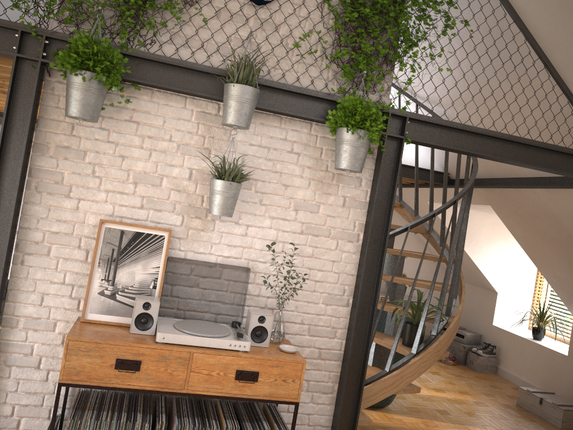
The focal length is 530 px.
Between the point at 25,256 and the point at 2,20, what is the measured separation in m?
1.31

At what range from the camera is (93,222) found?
3120 mm

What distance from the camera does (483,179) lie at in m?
5.69

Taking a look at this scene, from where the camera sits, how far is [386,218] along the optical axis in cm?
350

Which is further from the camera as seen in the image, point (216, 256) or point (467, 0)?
point (467, 0)

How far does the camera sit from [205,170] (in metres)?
3.26

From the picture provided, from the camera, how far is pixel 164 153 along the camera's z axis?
3.20 metres

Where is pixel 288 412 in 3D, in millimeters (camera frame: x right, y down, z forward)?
(10, 1263, 3463)

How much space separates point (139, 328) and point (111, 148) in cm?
105

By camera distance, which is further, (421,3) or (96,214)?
(421,3)

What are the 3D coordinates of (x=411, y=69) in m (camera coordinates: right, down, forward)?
(0.81, -0.94, 3.42)

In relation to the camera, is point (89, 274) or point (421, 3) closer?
point (89, 274)

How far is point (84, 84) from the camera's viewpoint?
281 centimetres

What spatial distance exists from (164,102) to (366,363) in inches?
81.2

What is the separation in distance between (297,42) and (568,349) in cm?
565

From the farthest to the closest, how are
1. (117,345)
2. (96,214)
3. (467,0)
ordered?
(467,0), (96,214), (117,345)

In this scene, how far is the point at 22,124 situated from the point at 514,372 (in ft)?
22.0

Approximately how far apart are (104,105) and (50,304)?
118 centimetres

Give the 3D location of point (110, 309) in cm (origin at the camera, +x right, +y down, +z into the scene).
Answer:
(-100, 54, 305)

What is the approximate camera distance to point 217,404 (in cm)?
326

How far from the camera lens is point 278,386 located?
2.96 m

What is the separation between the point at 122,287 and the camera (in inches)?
121

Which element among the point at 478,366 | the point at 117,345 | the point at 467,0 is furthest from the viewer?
the point at 478,366
